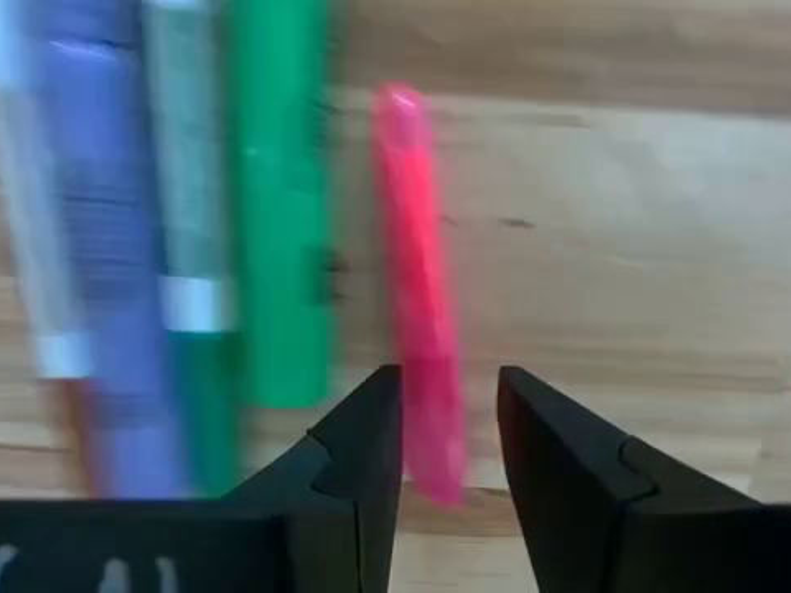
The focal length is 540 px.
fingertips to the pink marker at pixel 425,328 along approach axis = 1 cm
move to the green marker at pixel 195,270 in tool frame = 6 cm left; 2 cm up; 1 cm forward
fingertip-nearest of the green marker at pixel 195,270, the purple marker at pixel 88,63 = The green marker
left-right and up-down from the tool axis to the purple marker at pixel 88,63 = 7 cm left; 6 cm up
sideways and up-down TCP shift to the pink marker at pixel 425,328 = 1 cm left; 1 cm up
